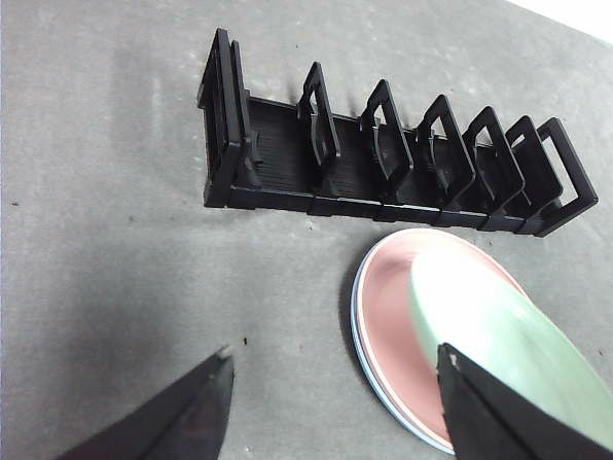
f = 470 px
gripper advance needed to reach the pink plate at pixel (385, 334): 237 millimetres
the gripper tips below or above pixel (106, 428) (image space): above
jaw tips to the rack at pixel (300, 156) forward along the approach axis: 336 millimetres
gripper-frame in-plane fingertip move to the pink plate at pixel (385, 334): 40 millimetres to the right and 135 millimetres down
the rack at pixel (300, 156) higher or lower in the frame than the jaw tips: higher
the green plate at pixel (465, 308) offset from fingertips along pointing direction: 291 millimetres
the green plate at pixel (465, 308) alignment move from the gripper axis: 121 millimetres to the right and 139 millimetres down
